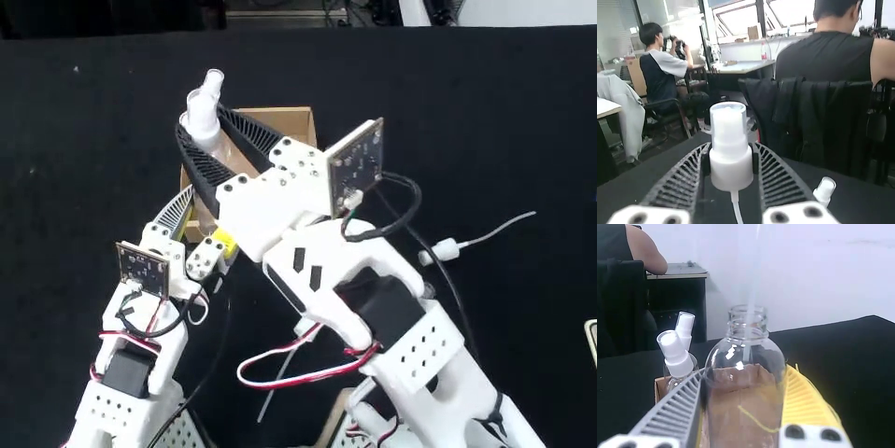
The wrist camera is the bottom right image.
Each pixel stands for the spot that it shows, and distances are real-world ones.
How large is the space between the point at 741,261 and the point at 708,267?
0.299 m

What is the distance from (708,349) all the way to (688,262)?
4.513 ft

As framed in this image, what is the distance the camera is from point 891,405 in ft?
1.119

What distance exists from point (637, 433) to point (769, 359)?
0.204ft

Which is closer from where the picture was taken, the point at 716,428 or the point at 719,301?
the point at 716,428

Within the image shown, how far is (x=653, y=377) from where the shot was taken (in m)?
0.371

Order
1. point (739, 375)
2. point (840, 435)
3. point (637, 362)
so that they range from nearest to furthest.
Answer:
point (840, 435), point (739, 375), point (637, 362)

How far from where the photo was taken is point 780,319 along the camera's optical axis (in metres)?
1.171

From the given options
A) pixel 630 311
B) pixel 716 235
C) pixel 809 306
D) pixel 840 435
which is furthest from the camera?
pixel 716 235

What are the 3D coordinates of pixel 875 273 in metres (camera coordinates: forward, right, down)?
(0.673, 0.427, -0.189)

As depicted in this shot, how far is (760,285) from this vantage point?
1313 millimetres

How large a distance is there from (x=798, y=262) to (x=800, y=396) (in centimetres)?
98.0

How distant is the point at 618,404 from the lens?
1.010ft

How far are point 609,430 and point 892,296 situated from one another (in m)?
0.762

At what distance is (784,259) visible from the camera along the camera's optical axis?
107.4 centimetres

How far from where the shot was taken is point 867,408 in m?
0.334

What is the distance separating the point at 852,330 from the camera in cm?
61.8

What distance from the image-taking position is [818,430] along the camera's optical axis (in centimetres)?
7.6

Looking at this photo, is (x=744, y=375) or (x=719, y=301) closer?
(x=744, y=375)

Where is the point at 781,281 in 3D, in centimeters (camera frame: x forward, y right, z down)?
(112.1, 21.5, -27.5)

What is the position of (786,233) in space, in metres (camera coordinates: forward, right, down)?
(1.038, 0.223, -0.488)

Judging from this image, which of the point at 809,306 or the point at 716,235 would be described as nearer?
the point at 809,306

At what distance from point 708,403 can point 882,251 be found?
753 millimetres
